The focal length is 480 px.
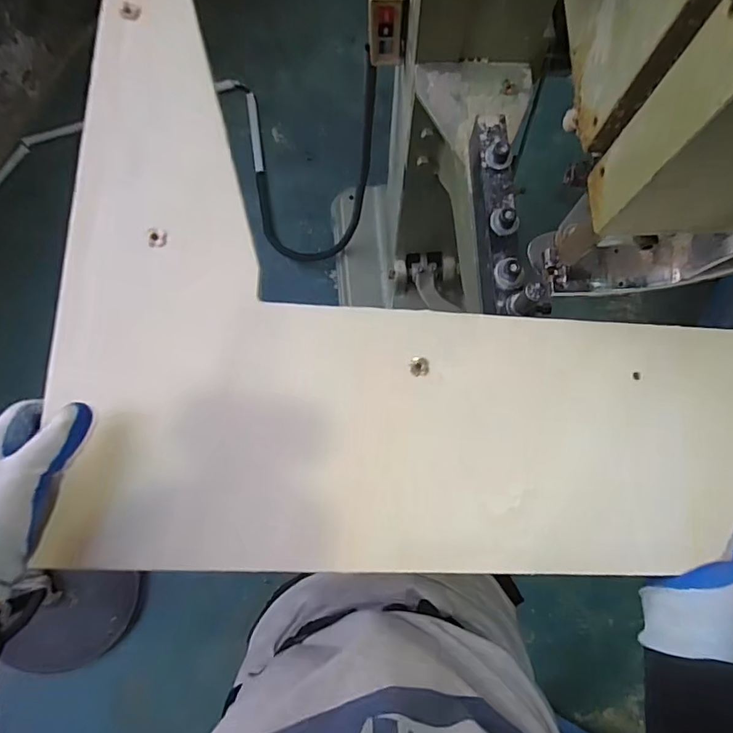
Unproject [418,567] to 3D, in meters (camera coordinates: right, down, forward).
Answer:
(0.045, 0.166, 0.388)

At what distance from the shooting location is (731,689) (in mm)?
339

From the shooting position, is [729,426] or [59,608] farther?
[59,608]

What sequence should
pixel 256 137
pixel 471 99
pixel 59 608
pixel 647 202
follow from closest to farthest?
pixel 647 202 → pixel 471 99 → pixel 59 608 → pixel 256 137

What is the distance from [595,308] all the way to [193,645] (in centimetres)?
151.1

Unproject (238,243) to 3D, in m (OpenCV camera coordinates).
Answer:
(-0.107, -0.105, 0.434)

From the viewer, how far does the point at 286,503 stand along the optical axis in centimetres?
40.0

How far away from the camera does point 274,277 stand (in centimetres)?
149.0

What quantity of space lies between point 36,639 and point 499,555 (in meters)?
1.347

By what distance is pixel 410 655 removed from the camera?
342mm

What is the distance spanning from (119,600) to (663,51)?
154.1 cm

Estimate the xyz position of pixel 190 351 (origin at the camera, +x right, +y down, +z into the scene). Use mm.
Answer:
(-143, -11, 421)

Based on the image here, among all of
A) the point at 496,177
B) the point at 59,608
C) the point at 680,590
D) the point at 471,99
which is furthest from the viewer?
the point at 59,608

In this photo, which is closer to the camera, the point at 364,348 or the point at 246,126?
the point at 364,348

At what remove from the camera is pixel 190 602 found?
1.330 m

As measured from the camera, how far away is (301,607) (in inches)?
21.47

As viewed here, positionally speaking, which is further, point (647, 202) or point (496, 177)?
point (496, 177)

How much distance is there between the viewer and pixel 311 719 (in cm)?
26.9

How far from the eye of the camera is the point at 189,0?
0.483 m

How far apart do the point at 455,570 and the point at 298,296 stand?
47.60 inches

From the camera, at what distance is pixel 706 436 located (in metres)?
0.410

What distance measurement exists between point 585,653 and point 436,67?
4.721 ft

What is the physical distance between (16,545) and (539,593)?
1.335m
